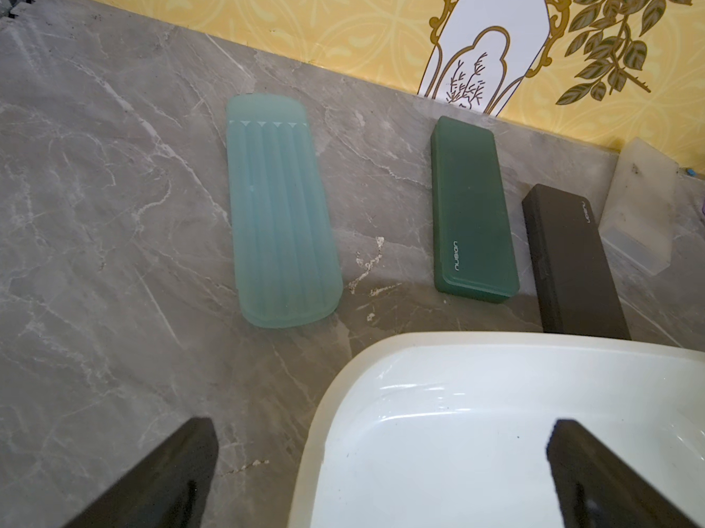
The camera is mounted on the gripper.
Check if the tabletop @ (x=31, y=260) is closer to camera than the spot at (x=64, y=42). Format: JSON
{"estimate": true}
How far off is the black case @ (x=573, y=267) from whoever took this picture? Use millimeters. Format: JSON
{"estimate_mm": 319}
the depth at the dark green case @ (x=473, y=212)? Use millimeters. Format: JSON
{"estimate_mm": 323}
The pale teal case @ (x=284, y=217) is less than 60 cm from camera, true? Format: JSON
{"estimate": true}
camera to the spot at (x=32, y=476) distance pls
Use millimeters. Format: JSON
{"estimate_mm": 200}
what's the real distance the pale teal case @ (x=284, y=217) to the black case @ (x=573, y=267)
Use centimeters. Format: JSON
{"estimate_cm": 27}
